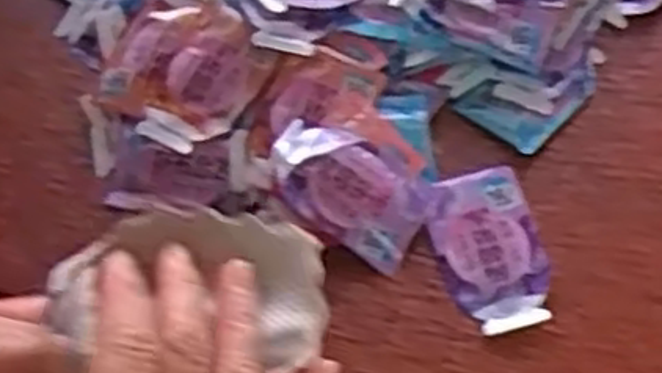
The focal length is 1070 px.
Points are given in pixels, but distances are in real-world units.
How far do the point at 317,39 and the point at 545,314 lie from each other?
0.558 feet

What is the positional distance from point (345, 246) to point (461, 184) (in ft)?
0.214

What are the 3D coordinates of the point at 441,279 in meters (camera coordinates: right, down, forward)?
(0.051, 0.043, 0.491)

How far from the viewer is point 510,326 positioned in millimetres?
478

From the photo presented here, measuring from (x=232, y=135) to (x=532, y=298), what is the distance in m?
0.157

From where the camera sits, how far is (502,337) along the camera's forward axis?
0.475 meters

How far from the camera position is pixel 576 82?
546mm

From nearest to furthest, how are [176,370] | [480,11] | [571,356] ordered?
[176,370] < [571,356] < [480,11]

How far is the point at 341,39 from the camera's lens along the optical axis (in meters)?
0.528

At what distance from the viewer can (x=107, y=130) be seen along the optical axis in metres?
0.515

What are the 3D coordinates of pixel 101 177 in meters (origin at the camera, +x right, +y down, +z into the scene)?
(-0.108, -0.004, 0.504)

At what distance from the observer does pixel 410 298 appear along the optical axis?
0.486 m

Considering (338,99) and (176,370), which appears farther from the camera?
(338,99)

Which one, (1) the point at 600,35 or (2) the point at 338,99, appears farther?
(1) the point at 600,35

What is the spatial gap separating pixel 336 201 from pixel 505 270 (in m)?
0.083

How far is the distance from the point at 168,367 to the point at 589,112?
275 millimetres

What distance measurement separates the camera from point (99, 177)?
19.88 inches

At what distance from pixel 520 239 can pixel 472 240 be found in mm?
22

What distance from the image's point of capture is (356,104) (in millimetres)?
512

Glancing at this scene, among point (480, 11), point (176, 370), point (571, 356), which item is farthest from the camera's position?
point (480, 11)

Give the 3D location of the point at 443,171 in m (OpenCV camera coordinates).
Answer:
(0.054, -0.007, 0.514)

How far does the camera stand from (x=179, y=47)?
52.3cm

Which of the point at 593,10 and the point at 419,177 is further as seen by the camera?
the point at 593,10
